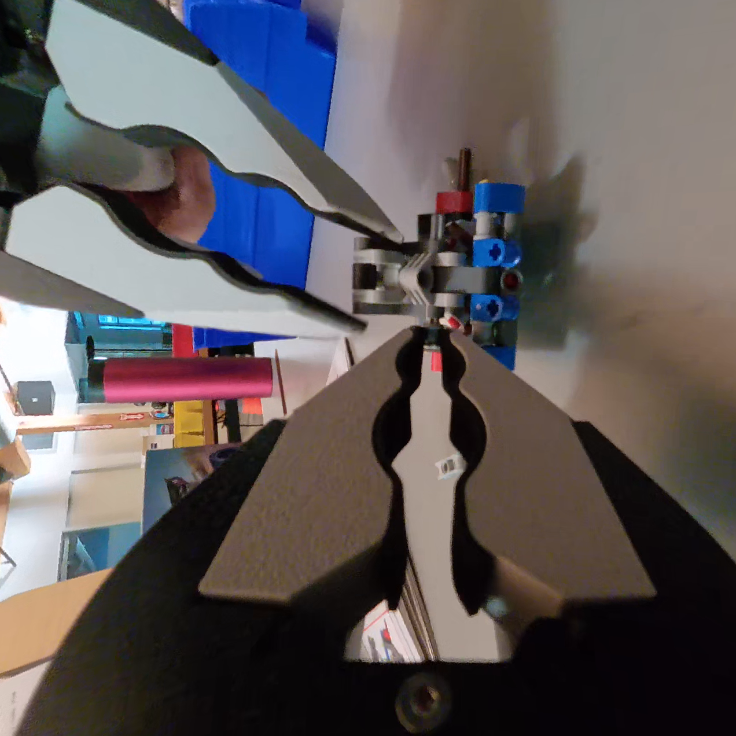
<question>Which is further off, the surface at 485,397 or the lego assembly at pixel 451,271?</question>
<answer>The lego assembly at pixel 451,271</answer>
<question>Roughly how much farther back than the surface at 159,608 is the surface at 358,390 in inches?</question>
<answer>Around 1.6 in</answer>
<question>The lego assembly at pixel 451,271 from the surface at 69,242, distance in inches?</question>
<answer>Around 4.3 in</answer>
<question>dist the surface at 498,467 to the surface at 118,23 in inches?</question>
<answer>Around 5.6 in</answer>
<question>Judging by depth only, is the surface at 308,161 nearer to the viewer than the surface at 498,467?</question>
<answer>No</answer>
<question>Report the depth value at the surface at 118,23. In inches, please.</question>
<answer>Around 5.1 in</answer>
